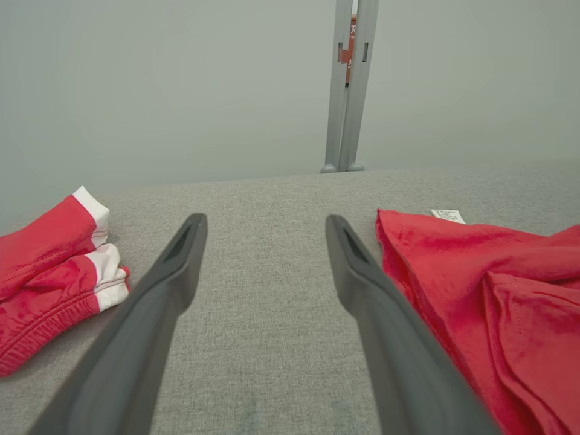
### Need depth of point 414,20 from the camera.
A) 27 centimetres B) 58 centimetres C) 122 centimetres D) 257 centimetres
B

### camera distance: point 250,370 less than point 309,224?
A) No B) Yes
B

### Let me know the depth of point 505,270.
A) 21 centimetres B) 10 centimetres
A

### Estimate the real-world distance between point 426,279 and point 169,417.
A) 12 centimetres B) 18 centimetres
B

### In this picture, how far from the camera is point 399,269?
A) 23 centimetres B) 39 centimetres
A

